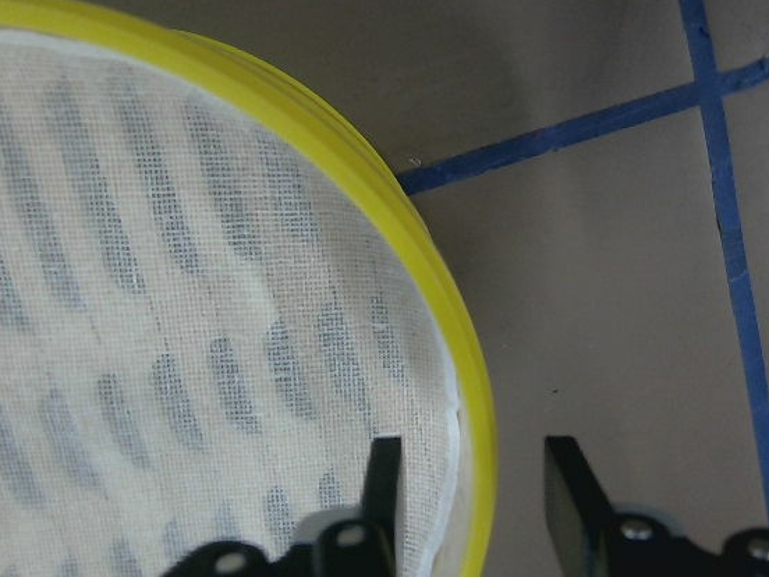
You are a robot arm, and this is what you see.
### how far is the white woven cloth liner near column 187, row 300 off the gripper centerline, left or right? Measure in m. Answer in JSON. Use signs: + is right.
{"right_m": -0.074}

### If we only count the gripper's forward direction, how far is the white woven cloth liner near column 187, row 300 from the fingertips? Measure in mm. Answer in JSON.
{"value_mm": 15}

